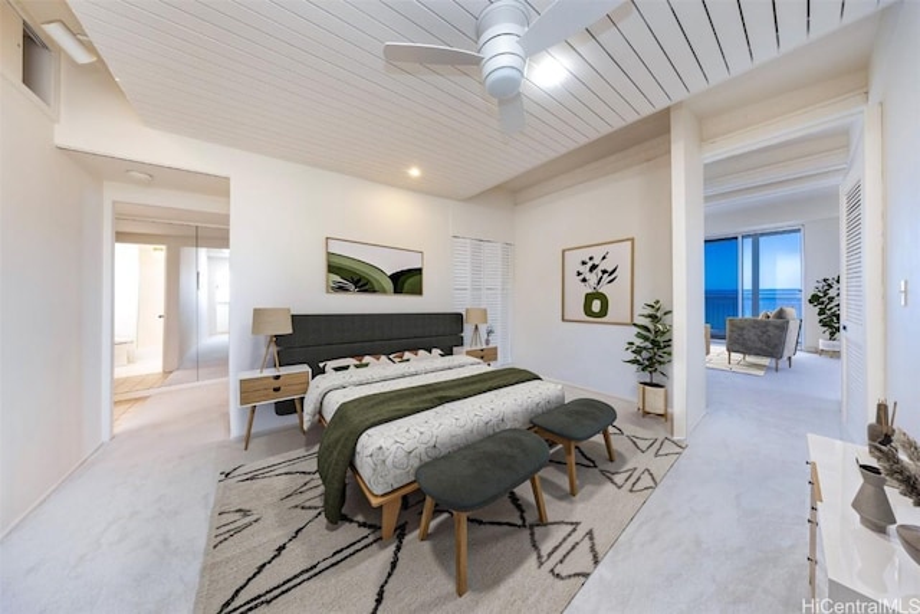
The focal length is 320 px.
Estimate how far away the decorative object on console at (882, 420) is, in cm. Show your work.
Edges: (884, 400), (880, 444)
Actual span ≈ 15.2 cm
Apparent span = √((884 − 880)² + (444 − 400)²) = 44 px
Distance from the camera = focal length × actual span ÷ apparent span = 320 × 15.2 ÷ 44 = 110.5 cm
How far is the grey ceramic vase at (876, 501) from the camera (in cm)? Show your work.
Edges: (861, 463), (878, 532)
Actual span ≈ 19.8 cm
Apparent span = √((878 − 861)² + (532 − 463)²) = 71 px
Distance from the camera = focal length × actual span ÷ apparent span = 320 × 19.8 ÷ 71 = 89.2 cm
